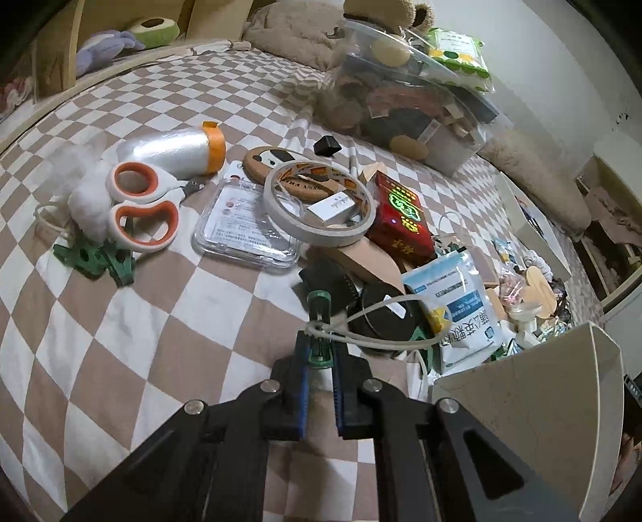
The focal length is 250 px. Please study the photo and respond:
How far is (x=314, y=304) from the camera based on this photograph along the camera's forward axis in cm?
13.7

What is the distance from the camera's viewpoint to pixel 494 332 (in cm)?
16.3

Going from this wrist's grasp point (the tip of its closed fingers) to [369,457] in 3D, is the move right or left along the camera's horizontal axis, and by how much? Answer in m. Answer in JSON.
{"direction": "right", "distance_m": 0.030}

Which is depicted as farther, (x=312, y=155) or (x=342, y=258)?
(x=312, y=155)

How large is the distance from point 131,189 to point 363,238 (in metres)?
0.172

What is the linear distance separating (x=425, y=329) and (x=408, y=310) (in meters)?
0.023

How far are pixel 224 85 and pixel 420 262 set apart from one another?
1.426 ft

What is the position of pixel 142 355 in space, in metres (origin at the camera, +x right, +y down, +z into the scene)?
(-0.088, 0.040, 0.095)

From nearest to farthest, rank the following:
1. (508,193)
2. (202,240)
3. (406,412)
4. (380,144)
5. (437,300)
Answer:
(406,412) → (202,240) → (437,300) → (380,144) → (508,193)

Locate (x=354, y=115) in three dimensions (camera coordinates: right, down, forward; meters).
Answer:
(0.062, -0.277, 0.359)

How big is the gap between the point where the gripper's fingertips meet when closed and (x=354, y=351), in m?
0.035

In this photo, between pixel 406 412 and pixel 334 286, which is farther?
pixel 334 286

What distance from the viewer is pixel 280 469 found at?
0.093 meters

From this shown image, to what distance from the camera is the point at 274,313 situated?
145mm

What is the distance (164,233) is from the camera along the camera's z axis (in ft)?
0.463

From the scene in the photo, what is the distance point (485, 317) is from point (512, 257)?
265mm

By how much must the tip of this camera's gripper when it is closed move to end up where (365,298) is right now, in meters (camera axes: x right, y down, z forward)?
(0.031, -0.020, 0.029)

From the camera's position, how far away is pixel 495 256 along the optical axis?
1.050 ft

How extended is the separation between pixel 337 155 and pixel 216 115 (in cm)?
17.6

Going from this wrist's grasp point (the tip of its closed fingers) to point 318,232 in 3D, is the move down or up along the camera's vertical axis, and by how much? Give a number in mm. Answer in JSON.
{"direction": "up", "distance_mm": 63}

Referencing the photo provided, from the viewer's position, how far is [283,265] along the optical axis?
0.162 m

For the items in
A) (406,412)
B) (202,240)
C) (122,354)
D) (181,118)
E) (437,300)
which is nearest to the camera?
(406,412)

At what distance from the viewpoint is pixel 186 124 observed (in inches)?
8.61

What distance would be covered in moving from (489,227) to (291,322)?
43.0cm

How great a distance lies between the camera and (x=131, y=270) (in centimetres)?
11.0

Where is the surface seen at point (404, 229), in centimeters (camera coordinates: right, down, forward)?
(6.7, -3.6, 18.2)
